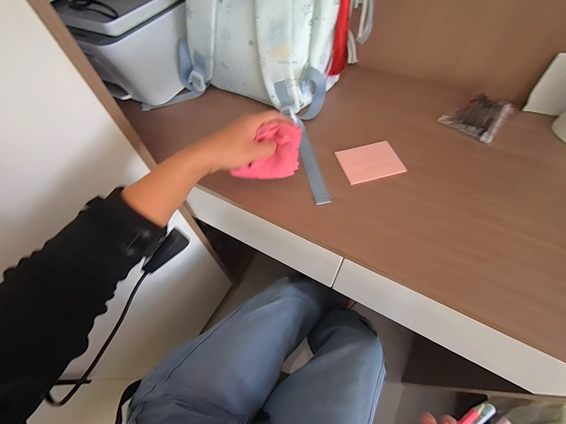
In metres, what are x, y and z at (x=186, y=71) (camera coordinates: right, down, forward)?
(-0.211, -0.309, 0.550)

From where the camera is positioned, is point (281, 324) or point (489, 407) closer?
point (489, 407)

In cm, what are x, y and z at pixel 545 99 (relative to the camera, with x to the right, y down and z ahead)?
(50.1, -21.5, 48.0)

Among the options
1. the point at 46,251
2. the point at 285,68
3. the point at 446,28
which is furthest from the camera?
the point at 446,28

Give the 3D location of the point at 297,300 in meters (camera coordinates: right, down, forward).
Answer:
(0.037, 0.230, 0.651)

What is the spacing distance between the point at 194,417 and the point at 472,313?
18.55 inches

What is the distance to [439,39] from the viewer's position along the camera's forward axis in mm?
521

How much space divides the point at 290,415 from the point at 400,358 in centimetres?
67.7

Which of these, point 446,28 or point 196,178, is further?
point 446,28

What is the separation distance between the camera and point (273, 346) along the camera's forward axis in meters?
0.56

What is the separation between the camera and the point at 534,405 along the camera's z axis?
57.6 cm

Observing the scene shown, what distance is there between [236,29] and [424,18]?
1.258ft

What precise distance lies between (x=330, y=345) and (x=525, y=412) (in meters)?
0.48

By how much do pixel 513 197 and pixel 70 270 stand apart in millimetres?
623

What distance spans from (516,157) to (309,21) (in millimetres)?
429

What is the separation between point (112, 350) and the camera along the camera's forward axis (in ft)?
1.86

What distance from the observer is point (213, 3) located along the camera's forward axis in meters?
0.43

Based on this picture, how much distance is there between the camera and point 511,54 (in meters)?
0.47

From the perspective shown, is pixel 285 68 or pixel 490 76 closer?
pixel 285 68

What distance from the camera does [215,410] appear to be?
1.492 feet

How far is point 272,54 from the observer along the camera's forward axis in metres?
0.43

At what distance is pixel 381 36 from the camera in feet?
1.85

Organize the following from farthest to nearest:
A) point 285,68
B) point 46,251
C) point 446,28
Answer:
point 446,28
point 285,68
point 46,251
